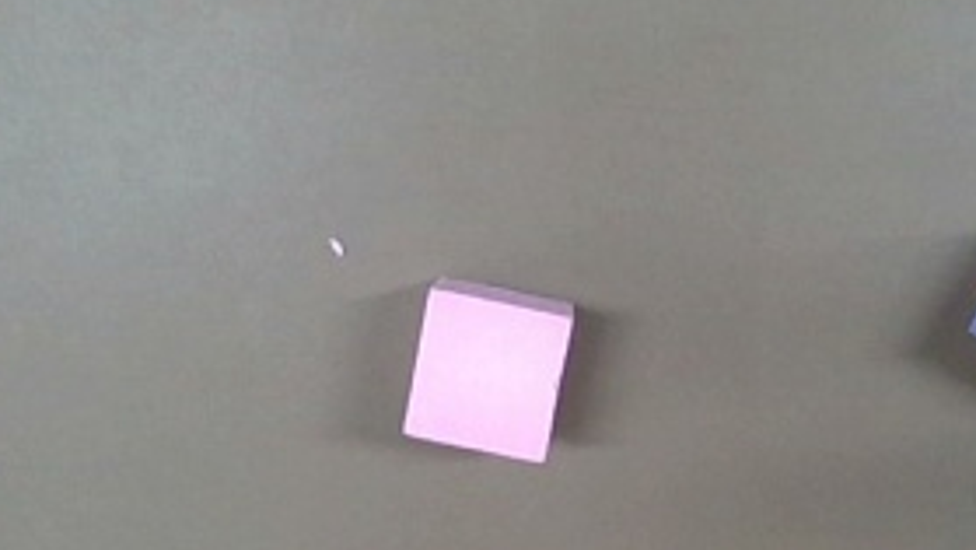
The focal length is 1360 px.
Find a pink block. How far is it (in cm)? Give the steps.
Pixel: (491, 345)
Opposite edges: (473, 450), (503, 292)
Apparent span = √((503 - 473)² + (450 - 292)²) = 161 px
Physical span ≈ 6.7 cm
Distance from the camera = focal length × physical span / apparent span = 1360 × 6.7 / 161 = 56.6 cm
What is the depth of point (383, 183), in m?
0.609
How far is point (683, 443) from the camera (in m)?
0.624
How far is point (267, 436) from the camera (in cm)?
62.4
